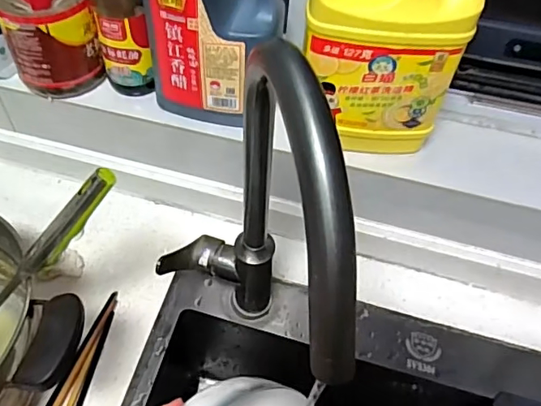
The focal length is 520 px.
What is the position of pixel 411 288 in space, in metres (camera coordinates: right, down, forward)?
(0.164, 0.100, 0.638)

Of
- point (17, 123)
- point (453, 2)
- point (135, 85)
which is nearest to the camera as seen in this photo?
point (453, 2)

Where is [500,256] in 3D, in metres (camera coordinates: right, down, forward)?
(0.253, 0.059, 0.609)

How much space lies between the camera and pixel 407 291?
0.635m

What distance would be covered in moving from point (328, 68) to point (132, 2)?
211mm

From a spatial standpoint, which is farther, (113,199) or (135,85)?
(113,199)

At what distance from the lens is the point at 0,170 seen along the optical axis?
68.4cm

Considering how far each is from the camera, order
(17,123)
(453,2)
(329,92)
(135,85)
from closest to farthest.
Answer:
(453,2) → (329,92) → (135,85) → (17,123)

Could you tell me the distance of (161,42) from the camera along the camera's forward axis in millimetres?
504

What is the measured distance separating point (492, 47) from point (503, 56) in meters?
0.015

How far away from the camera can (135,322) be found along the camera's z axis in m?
0.583

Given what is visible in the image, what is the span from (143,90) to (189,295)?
25.2cm

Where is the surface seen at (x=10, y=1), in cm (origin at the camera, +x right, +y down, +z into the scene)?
(-26.3, -20.3, 48.9)

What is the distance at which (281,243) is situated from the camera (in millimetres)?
644

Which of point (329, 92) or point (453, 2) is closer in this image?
point (453, 2)

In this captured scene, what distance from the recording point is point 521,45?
23.46 inches

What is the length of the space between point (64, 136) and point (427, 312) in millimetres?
505

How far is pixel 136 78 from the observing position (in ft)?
1.897

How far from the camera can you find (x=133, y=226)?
2.153ft

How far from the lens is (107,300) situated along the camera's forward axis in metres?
0.584

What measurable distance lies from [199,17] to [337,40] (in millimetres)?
129

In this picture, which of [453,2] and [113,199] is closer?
[453,2]

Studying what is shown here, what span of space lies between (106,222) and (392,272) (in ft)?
1.188
